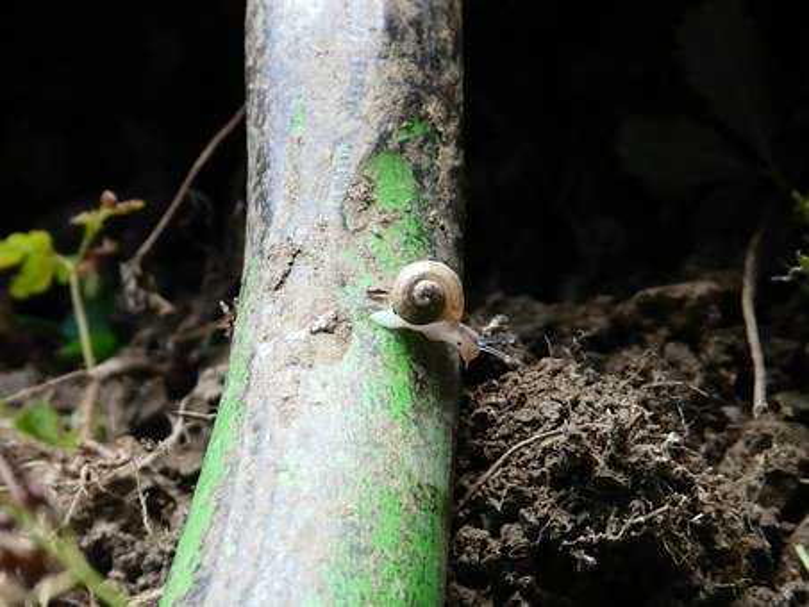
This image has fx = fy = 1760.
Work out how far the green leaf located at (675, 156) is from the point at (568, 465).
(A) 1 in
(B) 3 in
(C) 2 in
(B)
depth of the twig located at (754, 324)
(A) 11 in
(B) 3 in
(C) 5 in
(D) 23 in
(A)
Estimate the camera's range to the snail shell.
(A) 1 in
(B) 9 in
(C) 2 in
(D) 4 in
(B)
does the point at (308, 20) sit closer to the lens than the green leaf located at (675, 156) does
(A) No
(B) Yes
(B)
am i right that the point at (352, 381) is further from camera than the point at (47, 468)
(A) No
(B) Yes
(A)
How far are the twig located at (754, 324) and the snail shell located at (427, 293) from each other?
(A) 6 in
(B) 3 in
(B)
